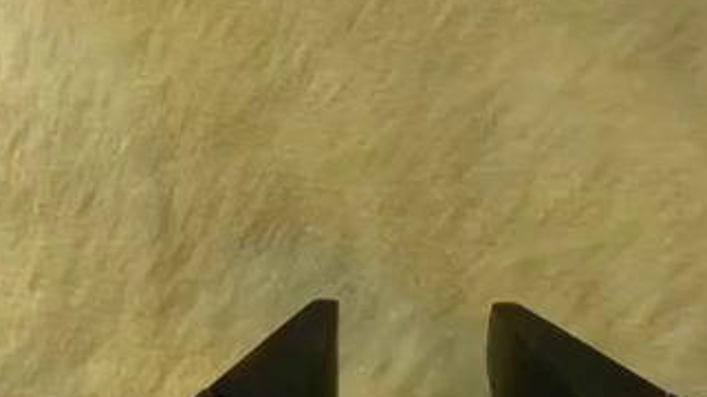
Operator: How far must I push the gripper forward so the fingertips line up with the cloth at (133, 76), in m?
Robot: 0.047 meters
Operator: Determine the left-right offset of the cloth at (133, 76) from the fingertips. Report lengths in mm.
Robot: left 56 millimeters
